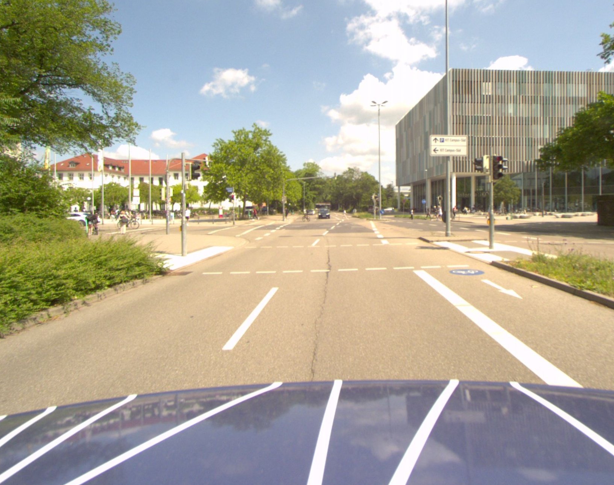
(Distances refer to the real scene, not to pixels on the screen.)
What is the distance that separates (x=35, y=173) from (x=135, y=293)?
444 inches

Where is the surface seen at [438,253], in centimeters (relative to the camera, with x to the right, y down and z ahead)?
(461, 37, 1151)

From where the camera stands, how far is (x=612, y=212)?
23138 millimetres

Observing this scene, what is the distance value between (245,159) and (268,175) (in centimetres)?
352

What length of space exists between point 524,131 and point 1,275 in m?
75.6

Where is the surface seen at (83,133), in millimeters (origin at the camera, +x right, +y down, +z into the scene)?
(-13306, -6645, 21604)

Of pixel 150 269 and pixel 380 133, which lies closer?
pixel 150 269

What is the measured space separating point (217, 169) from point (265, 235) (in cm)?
2096

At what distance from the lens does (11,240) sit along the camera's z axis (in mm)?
12259

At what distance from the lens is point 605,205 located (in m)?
23.7

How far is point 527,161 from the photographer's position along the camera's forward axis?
6102cm

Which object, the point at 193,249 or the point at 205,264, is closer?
the point at 205,264

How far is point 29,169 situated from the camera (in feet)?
52.0

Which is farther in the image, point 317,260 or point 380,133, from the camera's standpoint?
point 380,133

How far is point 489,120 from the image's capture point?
199 ft

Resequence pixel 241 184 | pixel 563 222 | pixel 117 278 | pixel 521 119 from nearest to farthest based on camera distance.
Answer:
1. pixel 117 278
2. pixel 563 222
3. pixel 241 184
4. pixel 521 119

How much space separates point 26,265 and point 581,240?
64.2 feet

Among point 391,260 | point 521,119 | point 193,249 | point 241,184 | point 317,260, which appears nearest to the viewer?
point 391,260

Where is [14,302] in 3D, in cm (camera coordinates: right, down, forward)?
(-401, 80, 529)

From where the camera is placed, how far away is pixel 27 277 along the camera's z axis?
543 centimetres

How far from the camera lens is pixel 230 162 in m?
43.8

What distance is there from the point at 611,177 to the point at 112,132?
68071 millimetres

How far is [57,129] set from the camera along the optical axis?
19152 millimetres
